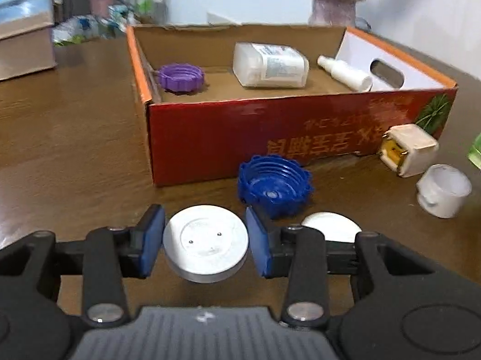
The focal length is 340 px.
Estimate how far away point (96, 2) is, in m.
2.512
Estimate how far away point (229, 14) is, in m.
1.448
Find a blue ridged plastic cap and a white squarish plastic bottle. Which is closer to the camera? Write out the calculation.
Blue ridged plastic cap: pixel (275, 185), depth ~ 23.1 cm
White squarish plastic bottle: pixel (270, 64), depth ~ 39.7 cm
Compare the depths: 23.1 < 39.7
Closer: blue ridged plastic cap
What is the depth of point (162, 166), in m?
0.244
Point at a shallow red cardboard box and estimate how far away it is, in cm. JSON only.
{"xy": [300, 135], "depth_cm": 26.3}
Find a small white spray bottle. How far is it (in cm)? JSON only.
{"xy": [344, 72], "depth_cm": 43.8}
